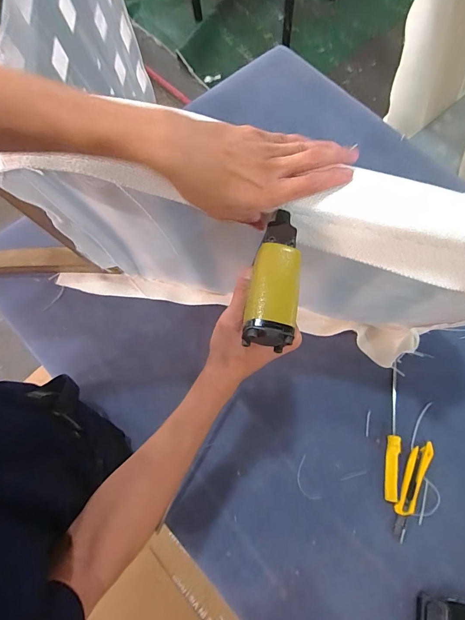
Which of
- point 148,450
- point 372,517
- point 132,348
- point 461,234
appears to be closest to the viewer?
point 461,234

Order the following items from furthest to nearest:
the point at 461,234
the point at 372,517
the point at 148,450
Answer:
the point at 372,517
the point at 148,450
the point at 461,234

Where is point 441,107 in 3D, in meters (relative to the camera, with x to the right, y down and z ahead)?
(0.765, -0.736, 1.200)

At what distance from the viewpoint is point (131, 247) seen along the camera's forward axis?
0.580 metres

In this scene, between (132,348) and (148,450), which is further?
(132,348)

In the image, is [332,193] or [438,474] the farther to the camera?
[438,474]

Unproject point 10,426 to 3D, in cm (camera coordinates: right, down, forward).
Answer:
(-20.1, 10.7, 33.2)

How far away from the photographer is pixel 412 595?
55.6 cm

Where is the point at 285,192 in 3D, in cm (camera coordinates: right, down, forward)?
(5.0, -10.8, 31.6)

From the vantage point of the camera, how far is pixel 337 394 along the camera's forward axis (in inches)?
26.13

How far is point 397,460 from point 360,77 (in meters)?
2.346

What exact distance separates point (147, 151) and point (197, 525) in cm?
62.1

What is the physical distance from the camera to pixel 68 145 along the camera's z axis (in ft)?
0.926

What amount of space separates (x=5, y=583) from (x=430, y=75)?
152.9cm

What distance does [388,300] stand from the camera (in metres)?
0.514

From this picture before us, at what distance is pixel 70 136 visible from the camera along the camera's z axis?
0.888 ft

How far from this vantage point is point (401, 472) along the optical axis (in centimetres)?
61.2

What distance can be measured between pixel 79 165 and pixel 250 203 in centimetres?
16.3

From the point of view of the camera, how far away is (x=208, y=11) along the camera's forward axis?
2.147 metres

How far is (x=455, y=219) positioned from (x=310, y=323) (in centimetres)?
42.0

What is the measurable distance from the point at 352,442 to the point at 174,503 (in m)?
0.350

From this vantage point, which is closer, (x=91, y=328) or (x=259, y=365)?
(x=259, y=365)

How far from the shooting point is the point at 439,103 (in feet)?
3.862
